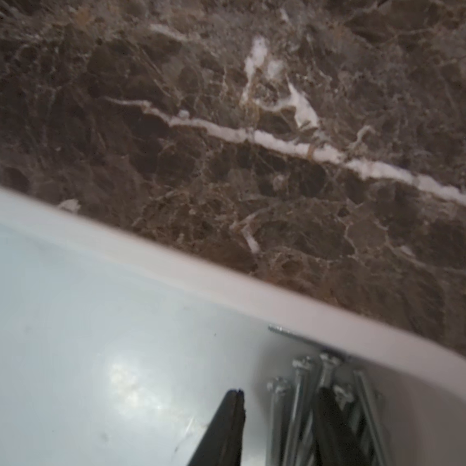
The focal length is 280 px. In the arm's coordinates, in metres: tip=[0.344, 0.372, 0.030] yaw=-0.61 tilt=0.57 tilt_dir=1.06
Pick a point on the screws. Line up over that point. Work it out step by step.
Screws: at (294, 409)
Spot straight below the gripper: (277, 392)
Offset right in the picture ≈ 0.006 m
Offset up in the picture ≈ -0.005 m
Picture right, in the arm's axes = (cos(yaw), sin(yaw)) = (cos(-0.61), sin(-0.61)) = (0.820, -0.573)
Picture up, in the arm's axes = (-sin(yaw), cos(yaw)) = (0.573, 0.820)
Move = offset right * picture right + offset up * picture up = 0.006 * (0.820, -0.573) + (-0.005) * (0.573, 0.820) = (0.002, -0.008) m
Goal = tip + move = (0.344, 0.372) + (0.002, -0.008) = (0.346, 0.364) m
Distance to move = sqrt(0.002^2 + (-0.008)^2) = 0.008 m
Lined up to begin with (within 0.02 m)? 0.008 < 0.02, so yes
